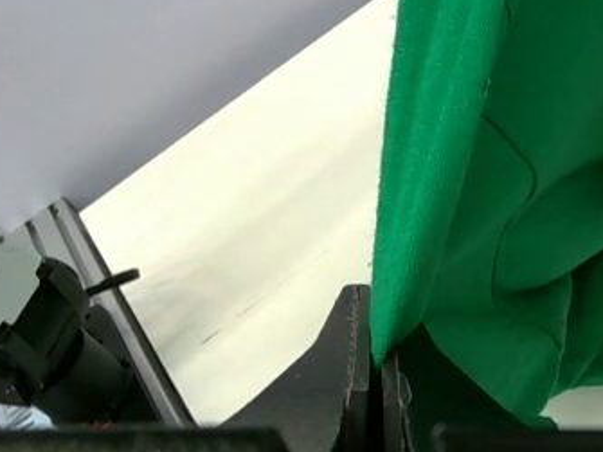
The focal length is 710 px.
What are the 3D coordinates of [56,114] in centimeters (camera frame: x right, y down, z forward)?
(-25.4, -11.7, 76.8)

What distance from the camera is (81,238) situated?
0.748 m

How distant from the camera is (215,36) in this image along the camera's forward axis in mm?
803

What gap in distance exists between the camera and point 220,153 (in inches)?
29.34

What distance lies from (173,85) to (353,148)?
0.259m

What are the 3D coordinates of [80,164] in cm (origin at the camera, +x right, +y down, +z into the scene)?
(-24.2, -6.8, 80.8)

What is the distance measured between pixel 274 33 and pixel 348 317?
749 mm

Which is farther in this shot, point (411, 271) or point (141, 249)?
point (141, 249)

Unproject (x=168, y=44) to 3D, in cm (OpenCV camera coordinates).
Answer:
(-14.3, -19.8, 78.4)

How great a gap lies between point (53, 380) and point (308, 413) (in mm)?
466

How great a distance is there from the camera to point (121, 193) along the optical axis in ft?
2.546

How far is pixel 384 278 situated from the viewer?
0.111m

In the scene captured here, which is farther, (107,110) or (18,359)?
(107,110)

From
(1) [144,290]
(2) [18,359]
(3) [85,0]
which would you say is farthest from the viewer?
(3) [85,0]

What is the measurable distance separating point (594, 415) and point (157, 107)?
58.6 centimetres

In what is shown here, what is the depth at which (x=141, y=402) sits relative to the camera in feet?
1.818

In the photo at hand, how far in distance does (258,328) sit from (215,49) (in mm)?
380

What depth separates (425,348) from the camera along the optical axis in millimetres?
107

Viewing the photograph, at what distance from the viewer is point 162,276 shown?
2.142 ft

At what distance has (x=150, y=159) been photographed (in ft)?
2.759

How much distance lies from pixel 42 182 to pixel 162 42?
0.201m

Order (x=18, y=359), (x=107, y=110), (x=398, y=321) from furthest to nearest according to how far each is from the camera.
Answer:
(x=107, y=110), (x=18, y=359), (x=398, y=321)

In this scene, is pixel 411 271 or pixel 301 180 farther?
pixel 301 180
